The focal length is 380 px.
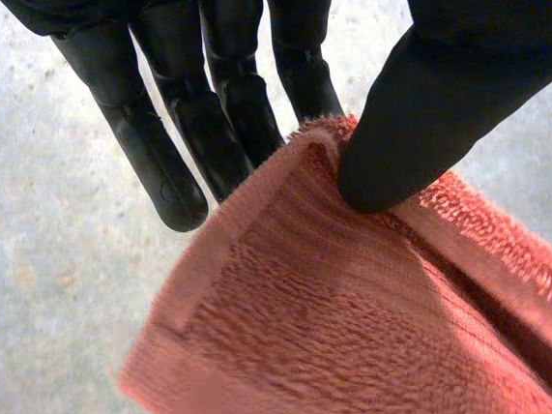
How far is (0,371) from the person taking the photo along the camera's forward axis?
0.58 meters

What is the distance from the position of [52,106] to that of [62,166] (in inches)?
4.40

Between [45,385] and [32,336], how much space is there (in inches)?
3.17

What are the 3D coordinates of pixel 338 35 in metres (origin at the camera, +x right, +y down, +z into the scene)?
(0.158, -0.431, 0.959)

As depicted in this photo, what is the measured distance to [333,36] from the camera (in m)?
0.95

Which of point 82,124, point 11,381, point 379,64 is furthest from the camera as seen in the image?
point 379,64

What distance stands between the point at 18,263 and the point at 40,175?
151mm

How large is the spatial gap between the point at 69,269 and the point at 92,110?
290 mm

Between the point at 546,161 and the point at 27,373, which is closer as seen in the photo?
the point at 27,373

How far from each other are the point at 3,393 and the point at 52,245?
0.763ft

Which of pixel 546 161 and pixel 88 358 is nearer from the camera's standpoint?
pixel 88 358

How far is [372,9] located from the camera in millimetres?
1022

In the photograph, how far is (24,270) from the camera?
0.62m

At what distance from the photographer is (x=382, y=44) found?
39.59 inches

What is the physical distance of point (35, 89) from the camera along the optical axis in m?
0.68

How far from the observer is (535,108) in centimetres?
117.1

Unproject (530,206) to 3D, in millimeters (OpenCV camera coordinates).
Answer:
(738, -2, 1077)

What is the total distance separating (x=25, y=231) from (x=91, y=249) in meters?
0.10

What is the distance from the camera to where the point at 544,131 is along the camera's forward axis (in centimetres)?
116.8

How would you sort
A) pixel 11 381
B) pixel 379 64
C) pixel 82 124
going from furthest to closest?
pixel 379 64 > pixel 82 124 > pixel 11 381

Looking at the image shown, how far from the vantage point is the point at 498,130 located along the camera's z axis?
42.80 inches

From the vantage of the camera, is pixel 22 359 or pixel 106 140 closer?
pixel 22 359

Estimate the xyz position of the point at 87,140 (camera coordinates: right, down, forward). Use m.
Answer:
(-0.341, -0.120, 0.694)
